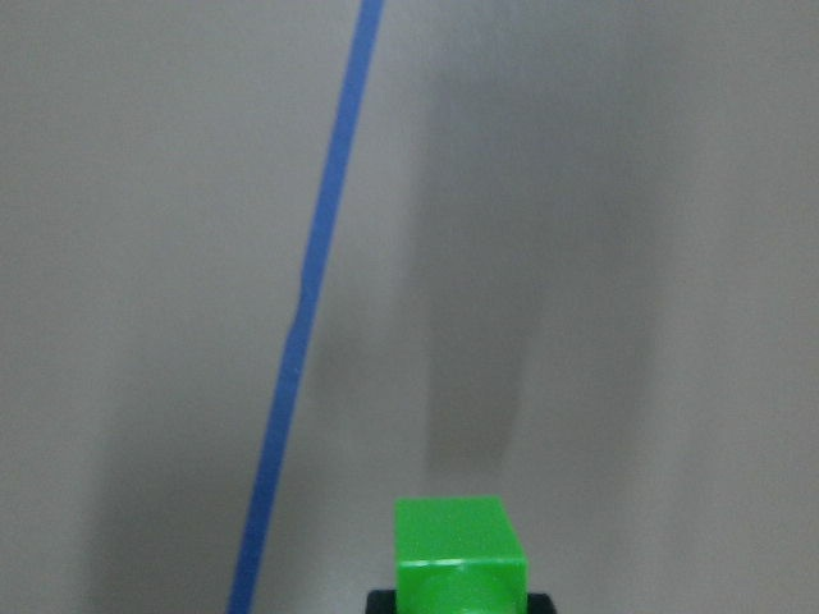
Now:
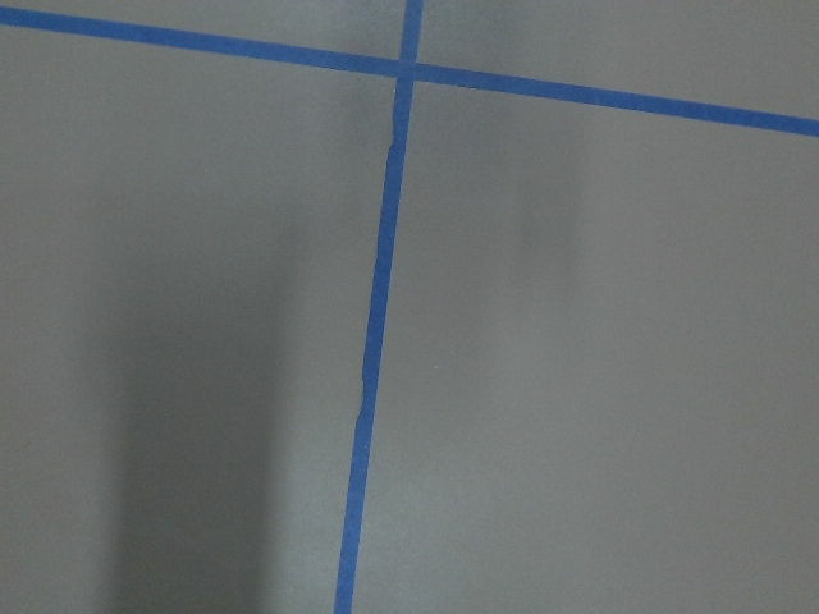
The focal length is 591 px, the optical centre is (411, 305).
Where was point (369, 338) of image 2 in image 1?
[315, 229]
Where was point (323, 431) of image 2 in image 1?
[241, 345]
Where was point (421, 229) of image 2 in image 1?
[399, 97]
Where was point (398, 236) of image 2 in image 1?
[368, 102]
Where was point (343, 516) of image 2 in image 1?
[255, 461]
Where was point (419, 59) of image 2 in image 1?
out of view
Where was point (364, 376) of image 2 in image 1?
[303, 279]
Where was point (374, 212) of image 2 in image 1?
[340, 70]
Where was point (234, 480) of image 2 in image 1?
[118, 395]
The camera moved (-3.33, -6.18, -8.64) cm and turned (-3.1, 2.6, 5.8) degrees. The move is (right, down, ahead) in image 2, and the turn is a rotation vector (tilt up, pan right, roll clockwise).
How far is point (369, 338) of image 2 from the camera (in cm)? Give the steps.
In image 1: (315, 229)
Lens distortion: small
With the camera's turn undone = (315, 229) rotated by (3.1, -2.6, -5.8) degrees = (277, 207)
Shift in y = 207 − 338 = -131 px
Pixels from centre = 207 − 305 = -98 px
Depth = (focal length × move down − pixels from centre × move ahead) ÷ shift = (591 × (-6.18) − (-98) × (-8.64)) ÷ (-131) = (-3652.38 − 846.72) ÷ (-131) = -4499.1 ÷ (-131) = 34.3 cm
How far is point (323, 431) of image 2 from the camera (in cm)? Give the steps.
In image 1: (241, 345)
Lens distortion: small
With the camera's turn undone = (241, 345) rotated by (3.1, -2.6, -5.8) degrees = (216, 332)
Shift in x = 216 − 323 = -107 px
Pixels from centre = 216 − 411 = -195 px
Depth = (focal length × move right − pixels from centre × move ahead) ÷ shift = (591 × (-3.33) − (-195) × (-8.64)) ÷ (-107) = (-1968.03 − 1684.8) ÷ (-107) = -3652.83 ÷ (-107) = 34.1 cm
